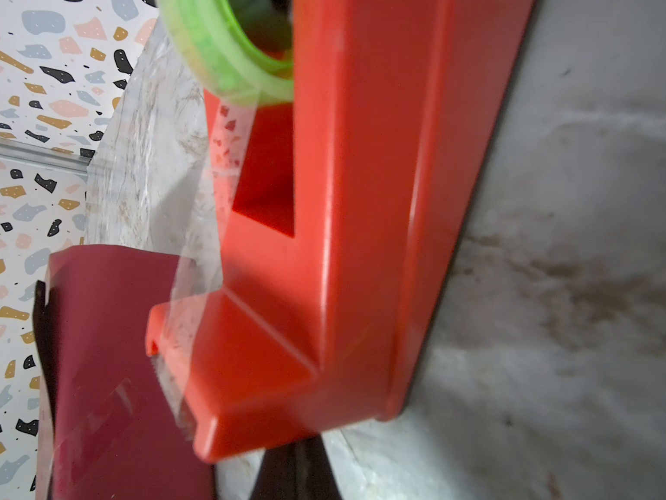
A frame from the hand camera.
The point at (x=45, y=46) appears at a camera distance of 37 cm.
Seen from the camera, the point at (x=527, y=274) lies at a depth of 8 cm.
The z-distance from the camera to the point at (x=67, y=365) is 13 cm.
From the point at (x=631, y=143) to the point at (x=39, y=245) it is 90 cm.
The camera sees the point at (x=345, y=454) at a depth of 11 cm.
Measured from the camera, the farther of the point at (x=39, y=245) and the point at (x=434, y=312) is the point at (x=39, y=245).
